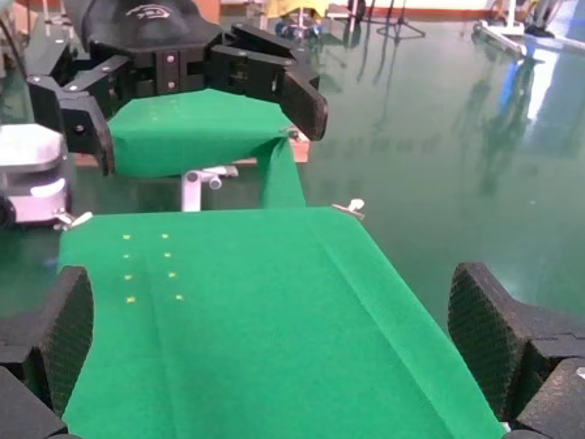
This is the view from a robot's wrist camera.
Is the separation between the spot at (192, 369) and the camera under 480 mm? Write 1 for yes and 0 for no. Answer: 0
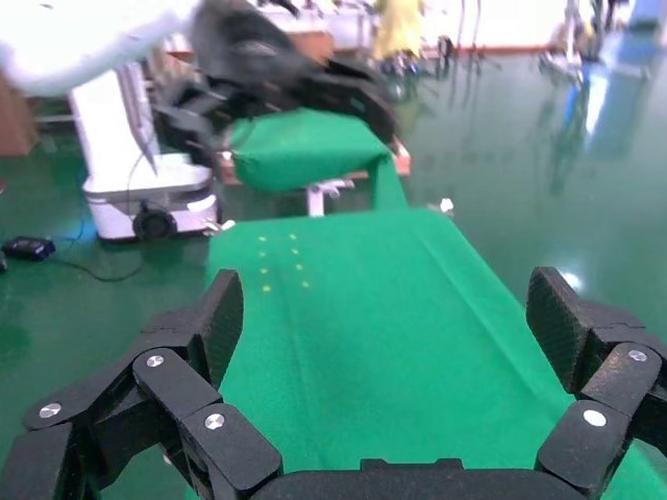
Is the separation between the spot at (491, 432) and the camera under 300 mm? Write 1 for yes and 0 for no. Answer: 0
